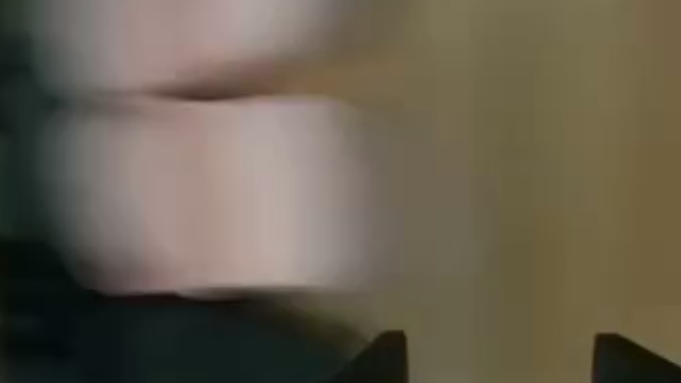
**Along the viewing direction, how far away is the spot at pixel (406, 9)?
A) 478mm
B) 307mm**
A) 478mm

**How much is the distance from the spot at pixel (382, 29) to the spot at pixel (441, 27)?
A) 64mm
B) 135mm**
A) 64mm

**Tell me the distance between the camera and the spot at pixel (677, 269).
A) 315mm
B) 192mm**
A) 315mm

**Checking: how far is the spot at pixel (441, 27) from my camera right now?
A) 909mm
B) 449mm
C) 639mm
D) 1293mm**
B) 449mm

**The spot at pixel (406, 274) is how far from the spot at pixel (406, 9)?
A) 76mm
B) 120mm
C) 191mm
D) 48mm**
C) 191mm

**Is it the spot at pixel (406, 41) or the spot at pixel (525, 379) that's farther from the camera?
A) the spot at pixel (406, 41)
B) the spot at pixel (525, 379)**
A) the spot at pixel (406, 41)

